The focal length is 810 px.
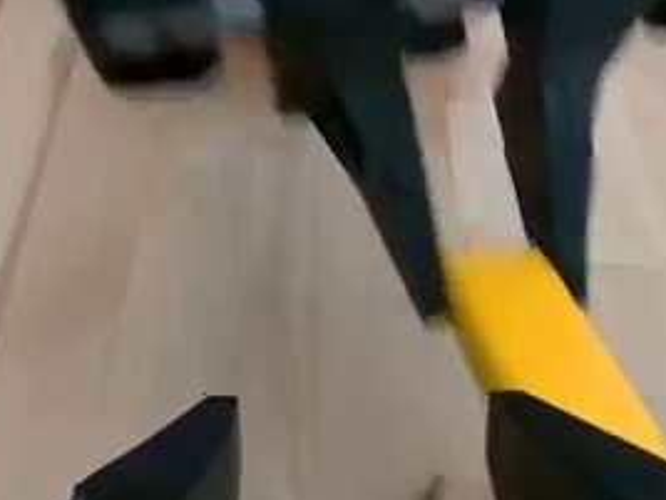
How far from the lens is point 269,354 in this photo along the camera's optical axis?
0.30 m

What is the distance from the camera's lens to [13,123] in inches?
14.61

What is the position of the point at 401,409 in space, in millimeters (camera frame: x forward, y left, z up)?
(295, -25, -59)

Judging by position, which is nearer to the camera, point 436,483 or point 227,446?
point 227,446

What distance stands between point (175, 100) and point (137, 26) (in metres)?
0.20

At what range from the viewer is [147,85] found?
21.7 cm

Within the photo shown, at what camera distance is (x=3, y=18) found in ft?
1.38

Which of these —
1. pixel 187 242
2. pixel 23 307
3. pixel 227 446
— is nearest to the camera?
pixel 227 446

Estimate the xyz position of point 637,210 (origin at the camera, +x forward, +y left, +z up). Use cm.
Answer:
(37.1, -13.7, 1.7)

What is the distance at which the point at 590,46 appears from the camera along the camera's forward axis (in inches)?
7.26

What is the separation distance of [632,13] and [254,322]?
178 millimetres

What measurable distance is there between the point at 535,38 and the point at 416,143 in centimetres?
3.6

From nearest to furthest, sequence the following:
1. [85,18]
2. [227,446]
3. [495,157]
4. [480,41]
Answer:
1. [227,446]
2. [85,18]
3. [495,157]
4. [480,41]

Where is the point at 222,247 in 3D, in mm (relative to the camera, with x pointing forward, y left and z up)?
(335, 47, 1)

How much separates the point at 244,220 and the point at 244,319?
52mm

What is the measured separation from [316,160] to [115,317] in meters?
0.12

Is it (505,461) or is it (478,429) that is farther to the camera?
(478,429)

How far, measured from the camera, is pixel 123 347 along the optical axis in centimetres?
30.1

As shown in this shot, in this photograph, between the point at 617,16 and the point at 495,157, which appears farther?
the point at 495,157

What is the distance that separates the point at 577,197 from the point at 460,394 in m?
0.14

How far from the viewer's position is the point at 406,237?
0.17m

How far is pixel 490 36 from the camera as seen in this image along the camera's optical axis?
44.5cm

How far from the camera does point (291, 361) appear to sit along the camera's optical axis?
0.995 ft
